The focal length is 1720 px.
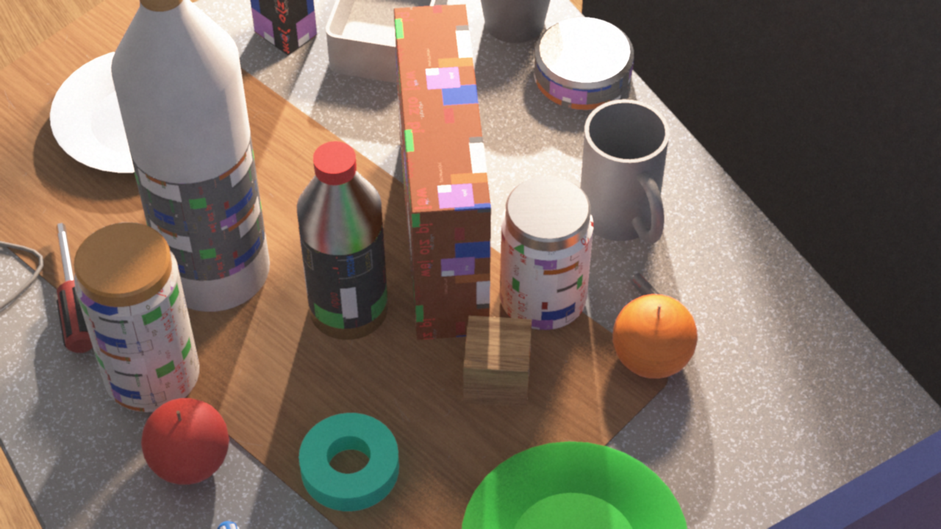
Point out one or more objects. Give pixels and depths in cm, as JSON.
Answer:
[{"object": "jar", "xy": [136, 315], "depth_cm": 118.7}, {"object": "box", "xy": [442, 170], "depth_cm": 123.0}]

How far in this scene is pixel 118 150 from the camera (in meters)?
1.44

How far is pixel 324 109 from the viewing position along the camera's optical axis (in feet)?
4.85

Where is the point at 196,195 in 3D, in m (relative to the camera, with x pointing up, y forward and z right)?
(0.050, 1.234, -0.197)

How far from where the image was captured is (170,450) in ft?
3.98

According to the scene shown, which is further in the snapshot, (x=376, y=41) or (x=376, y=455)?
(x=376, y=41)

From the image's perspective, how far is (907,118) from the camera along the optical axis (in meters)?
1.44

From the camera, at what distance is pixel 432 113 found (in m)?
1.26

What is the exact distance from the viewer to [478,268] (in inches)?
49.71

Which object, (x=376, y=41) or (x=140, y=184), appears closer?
(x=140, y=184)

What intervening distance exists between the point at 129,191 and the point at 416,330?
0.28m

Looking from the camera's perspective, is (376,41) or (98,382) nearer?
(98,382)

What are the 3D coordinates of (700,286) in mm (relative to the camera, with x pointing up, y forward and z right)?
(-17, 1363, 183)

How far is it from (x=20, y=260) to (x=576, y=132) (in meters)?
0.47

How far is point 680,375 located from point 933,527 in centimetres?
36.4

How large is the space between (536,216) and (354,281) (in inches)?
5.61

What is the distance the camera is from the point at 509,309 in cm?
132.9

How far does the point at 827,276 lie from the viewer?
1.67m
